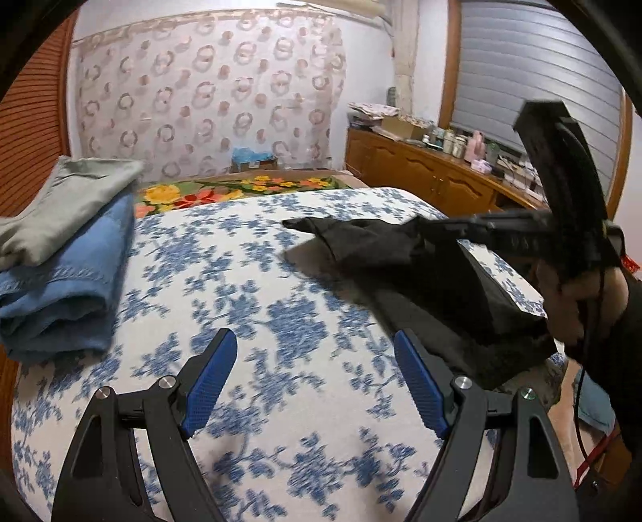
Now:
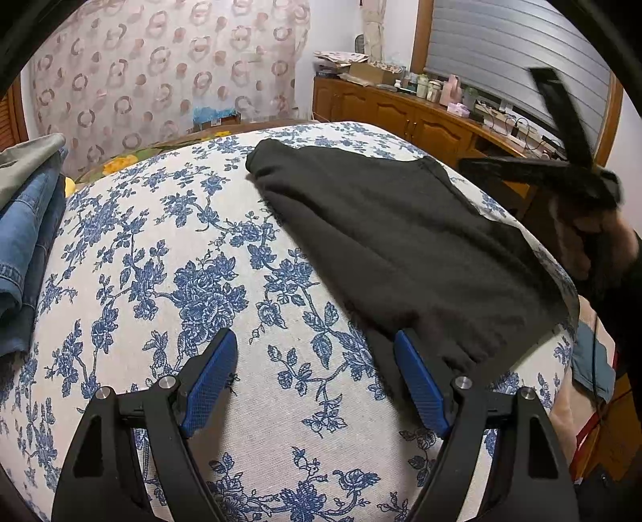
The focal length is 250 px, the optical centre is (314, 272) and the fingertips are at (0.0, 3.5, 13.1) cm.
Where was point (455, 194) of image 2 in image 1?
[468, 259]
